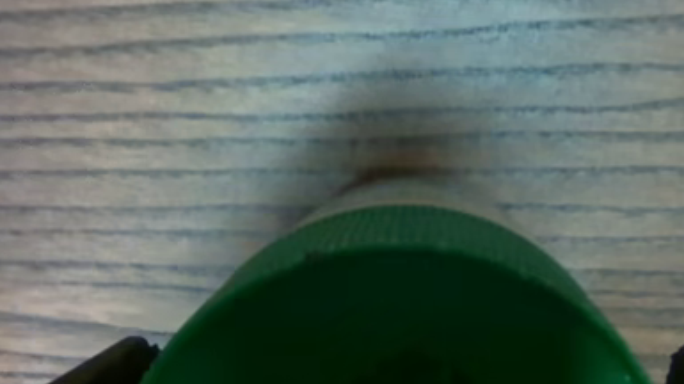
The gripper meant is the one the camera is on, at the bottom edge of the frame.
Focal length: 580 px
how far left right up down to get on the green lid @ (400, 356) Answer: left 0.003 m, up 0.027 m
